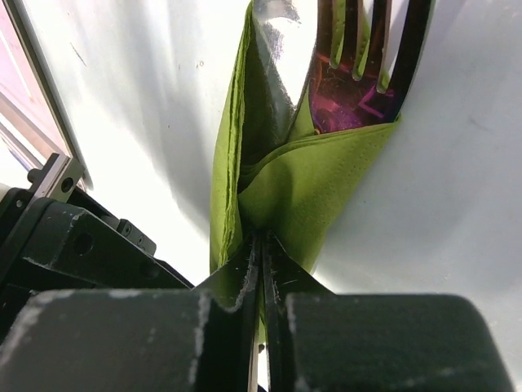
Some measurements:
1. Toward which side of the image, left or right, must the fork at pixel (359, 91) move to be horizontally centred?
left
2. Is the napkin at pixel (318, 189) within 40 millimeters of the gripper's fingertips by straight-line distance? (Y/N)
N
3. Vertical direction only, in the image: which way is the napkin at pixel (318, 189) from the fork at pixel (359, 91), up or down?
down
